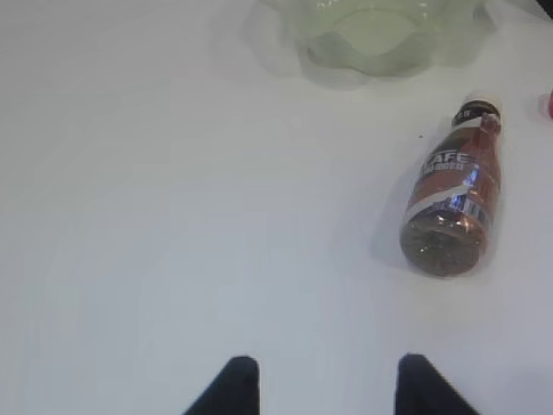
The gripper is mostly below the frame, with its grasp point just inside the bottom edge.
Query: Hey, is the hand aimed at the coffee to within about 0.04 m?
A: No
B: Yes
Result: A
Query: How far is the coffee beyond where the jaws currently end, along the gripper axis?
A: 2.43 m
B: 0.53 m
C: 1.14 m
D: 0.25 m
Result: D
